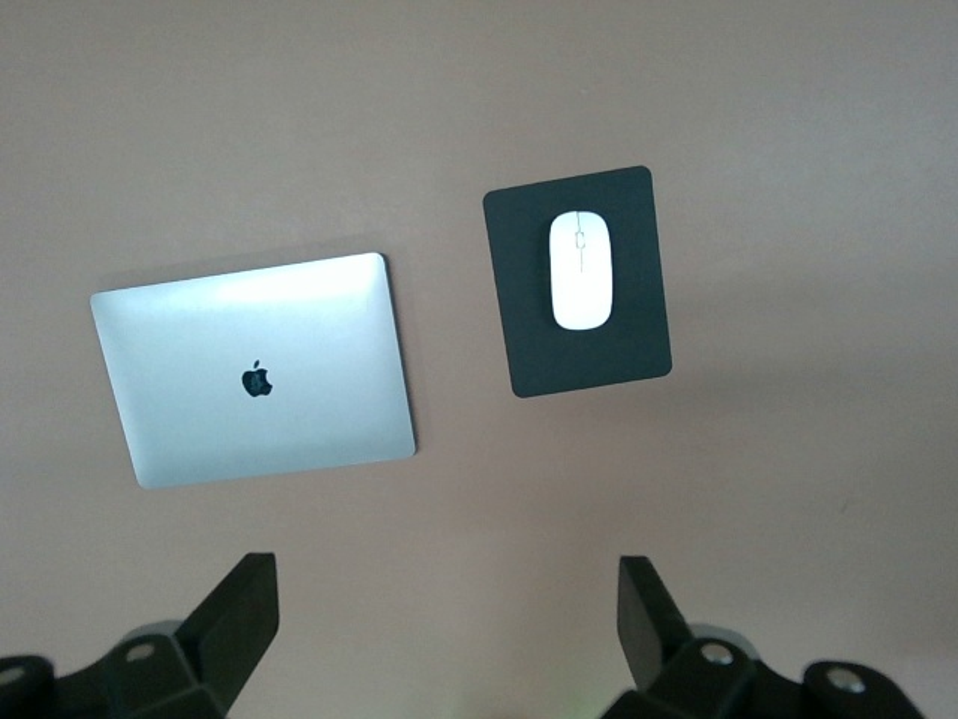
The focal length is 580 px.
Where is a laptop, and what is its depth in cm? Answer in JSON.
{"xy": [255, 373], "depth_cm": 59.0}
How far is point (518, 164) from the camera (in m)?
0.556
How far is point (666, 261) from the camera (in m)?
0.572
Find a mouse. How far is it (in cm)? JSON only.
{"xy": [580, 247], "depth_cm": 54.2}
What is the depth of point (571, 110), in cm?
54.6
